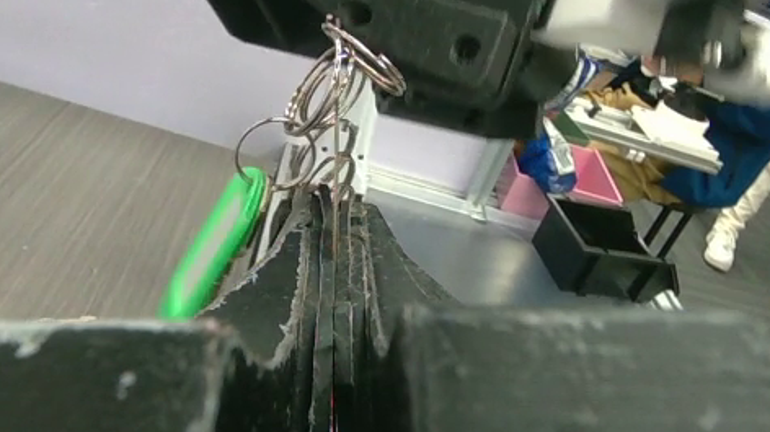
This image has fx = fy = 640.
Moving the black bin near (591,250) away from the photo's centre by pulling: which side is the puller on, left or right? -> right
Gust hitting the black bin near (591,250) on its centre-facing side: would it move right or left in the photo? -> right
